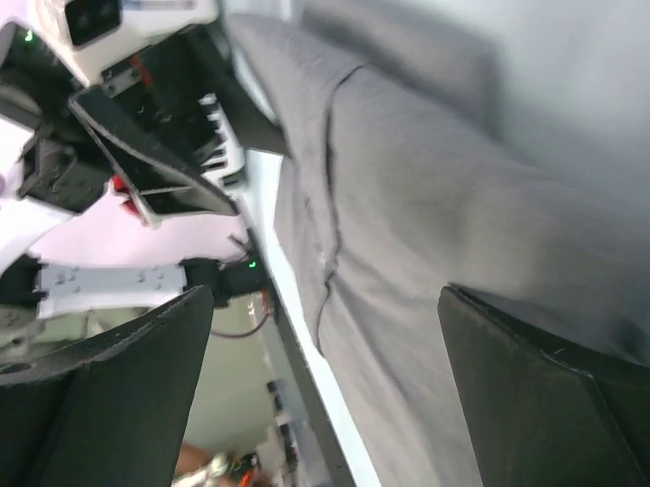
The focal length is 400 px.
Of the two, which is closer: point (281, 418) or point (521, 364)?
point (521, 364)

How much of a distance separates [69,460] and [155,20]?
0.516 meters

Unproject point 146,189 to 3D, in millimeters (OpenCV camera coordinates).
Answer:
(-133, -37, 289)

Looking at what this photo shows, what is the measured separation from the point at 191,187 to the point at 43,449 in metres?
0.231

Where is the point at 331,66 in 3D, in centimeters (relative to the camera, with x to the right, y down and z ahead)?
(0.1, -7.9, 18.1)

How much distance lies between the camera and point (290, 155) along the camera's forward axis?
0.312m

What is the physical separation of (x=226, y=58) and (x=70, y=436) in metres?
0.314

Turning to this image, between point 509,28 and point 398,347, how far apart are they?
0.139m

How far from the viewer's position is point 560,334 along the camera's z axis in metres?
0.105

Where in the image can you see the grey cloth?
[427, 254]

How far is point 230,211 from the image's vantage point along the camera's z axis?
11.12 inches

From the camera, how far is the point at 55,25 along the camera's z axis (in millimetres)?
258

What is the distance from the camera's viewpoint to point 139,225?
90.3 centimetres

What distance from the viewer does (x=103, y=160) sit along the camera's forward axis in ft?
1.217

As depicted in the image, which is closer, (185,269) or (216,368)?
(185,269)

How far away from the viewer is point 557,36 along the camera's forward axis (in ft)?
0.325

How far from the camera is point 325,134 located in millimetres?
194

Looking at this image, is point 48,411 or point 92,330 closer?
point 48,411
